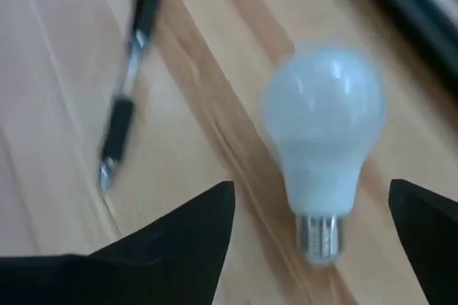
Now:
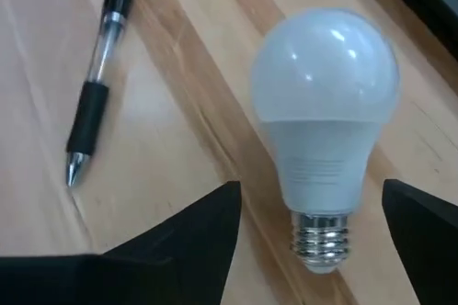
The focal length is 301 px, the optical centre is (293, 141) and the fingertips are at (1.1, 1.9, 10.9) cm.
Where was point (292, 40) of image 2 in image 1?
[300, 73]
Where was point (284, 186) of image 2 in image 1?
[289, 192]
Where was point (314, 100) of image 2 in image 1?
[318, 123]
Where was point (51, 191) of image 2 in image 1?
[86, 193]
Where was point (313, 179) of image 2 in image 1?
[314, 189]
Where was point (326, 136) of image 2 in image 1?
[326, 154]
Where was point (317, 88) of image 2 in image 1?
[320, 113]
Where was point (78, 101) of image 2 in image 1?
[107, 113]
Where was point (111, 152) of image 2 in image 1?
[137, 158]
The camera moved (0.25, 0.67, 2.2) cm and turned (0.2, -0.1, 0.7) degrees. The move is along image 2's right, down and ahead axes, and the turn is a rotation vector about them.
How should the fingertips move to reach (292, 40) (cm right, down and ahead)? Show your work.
In image 1: (300, 73)
Lens distortion: small
With the camera's turn undone = (300, 73) rotated by (-0.2, 0.1, -0.7) degrees = (300, 74)
Parallax in y = 74 - 40 = 34 px
Pixels from centre = 74 - 141 = -67 px
Depth = (focal length × move down - pixels from centre × move ahead) / parallax = (301 × 0.67 - (-67) × 2.2) / 34 = (201.67 - (-147.4)) / 34 = 349.07 / 34 = 10.3 cm
Right of the camera = (x - centre x) × depth / focal length = (292 - 293) × 10.3 / 301 = 0.0 cm
Down from the camera = (y - centre y) × depth / focal length = (40 - 141) × 10.3 / 301 = -3.5 cm
Offset = (right, down, depth) - fingertips = (0.0, -3.5, 10.3) - (1.1, 1.9, 10.9) = (-1.1, -5.4, -0.6) cm
Would the fingertips close on that exact spot? no
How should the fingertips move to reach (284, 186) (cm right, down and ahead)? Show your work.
In image 1: (289, 192)
Lens distortion: small
With the camera's turn undone = (289, 192) rotated by (-0.2, 0.1, -0.7) degrees = (290, 193)
Parallax in y = 193 - 186 = 7 px, too small to triangulate
Depth ≈ 11.0 cm
Right of the camera = (x - centre x) × depth / focal length = (284 - 293) × 11.0 / 301 = -0.3 cm
Down from the camera = (y - centre y) × depth / focal length = (186 - 141) × 11.0 / 301 = 1.6 cm
Offset = (right, down, depth) - fingertips = (-0.3, 1.6, 11.0) - (1.1, 1.9, 10.9) = (-1.4, -0.3, 0.1) cm
Would the fingertips close on that exact spot? yes
